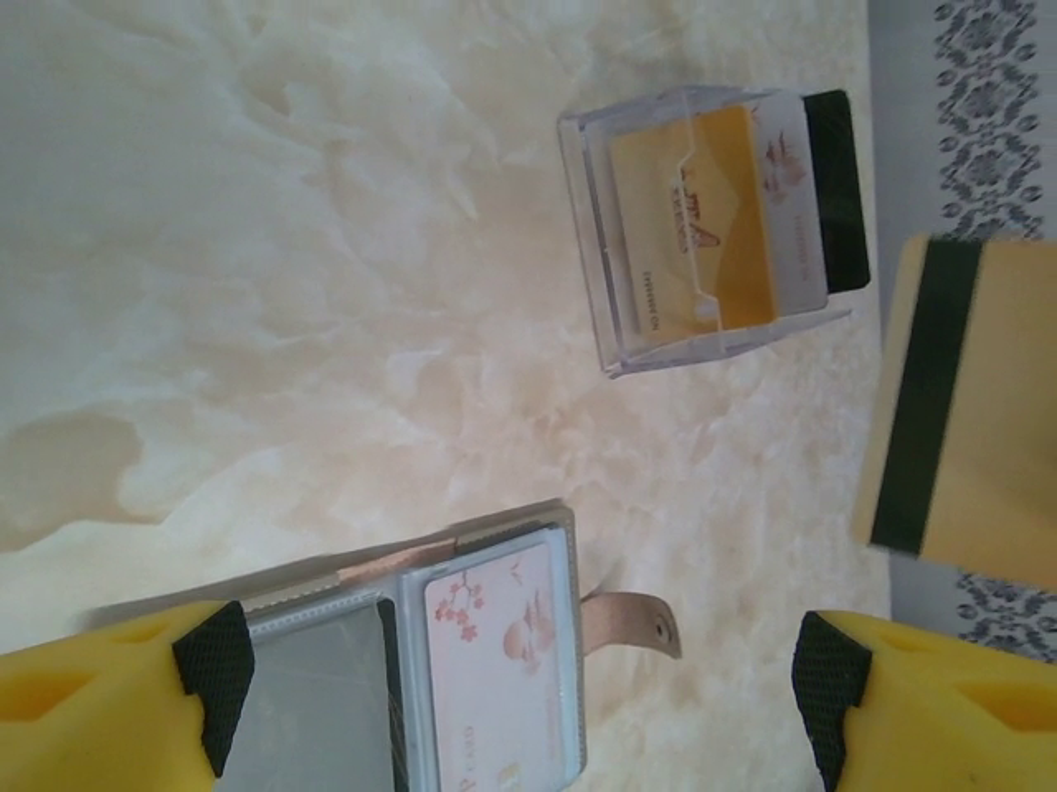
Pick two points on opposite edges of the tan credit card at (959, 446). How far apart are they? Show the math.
True span ~ 8.3 cm
Edge pixels: (954, 565), (970, 242)
Span in pixels = sqrt((970 - 954)**2 + (565 - 242)**2) = 323 px
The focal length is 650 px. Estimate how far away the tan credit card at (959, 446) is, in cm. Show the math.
Depth = focal length * true span / span in pixels = 650 * 8.3 / 323 = 16.7 cm
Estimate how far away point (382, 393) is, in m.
0.194
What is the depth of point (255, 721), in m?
0.154
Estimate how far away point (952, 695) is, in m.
0.066
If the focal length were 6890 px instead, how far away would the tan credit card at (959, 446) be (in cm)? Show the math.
Depth = focal length * true span / span in pixels = 6890 * 8.3 / 323 = 177.0 cm
